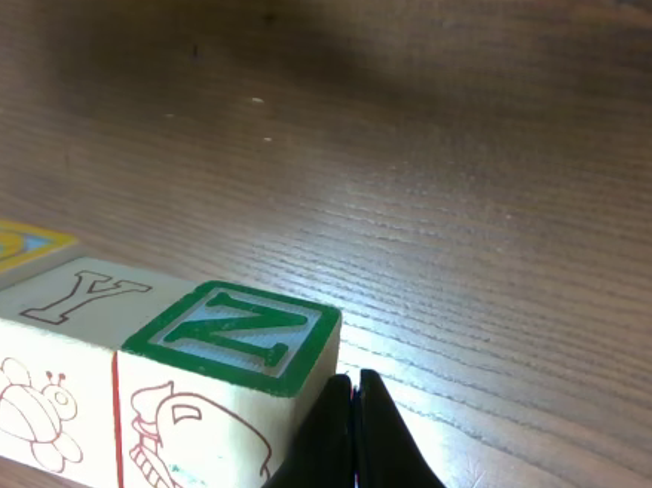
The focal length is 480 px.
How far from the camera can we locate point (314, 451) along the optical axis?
0.065m

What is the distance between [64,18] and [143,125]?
68 mm

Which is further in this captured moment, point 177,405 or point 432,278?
point 432,278

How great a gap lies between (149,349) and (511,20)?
173mm

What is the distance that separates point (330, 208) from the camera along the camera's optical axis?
8.16 inches

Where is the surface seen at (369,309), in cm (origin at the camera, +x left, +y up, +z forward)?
(-1.9, -2.8, 20.7)

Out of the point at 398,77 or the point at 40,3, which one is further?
the point at 40,3

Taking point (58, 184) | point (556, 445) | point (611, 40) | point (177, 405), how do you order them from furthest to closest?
point (58, 184) → point (556, 445) → point (611, 40) → point (177, 405)

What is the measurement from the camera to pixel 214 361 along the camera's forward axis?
0.081 m

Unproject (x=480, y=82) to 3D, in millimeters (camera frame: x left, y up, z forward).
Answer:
(-60, 63, 184)

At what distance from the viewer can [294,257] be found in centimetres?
21.4

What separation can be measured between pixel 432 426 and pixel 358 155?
0.393 feet

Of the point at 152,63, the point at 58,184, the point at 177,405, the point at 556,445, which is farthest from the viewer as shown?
the point at 58,184

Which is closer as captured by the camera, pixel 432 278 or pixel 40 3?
pixel 432 278

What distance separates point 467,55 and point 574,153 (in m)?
0.056

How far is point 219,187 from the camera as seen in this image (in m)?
0.221

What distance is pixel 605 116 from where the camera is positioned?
173 millimetres

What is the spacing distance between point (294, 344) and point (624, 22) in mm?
170

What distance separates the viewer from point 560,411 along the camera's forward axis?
7.45 inches

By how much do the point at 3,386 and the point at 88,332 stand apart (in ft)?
0.067

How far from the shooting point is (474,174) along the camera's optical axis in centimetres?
18.9

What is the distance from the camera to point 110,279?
0.348 feet

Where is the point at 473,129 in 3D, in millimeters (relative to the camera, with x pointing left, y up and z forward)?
(-58, 45, 187)
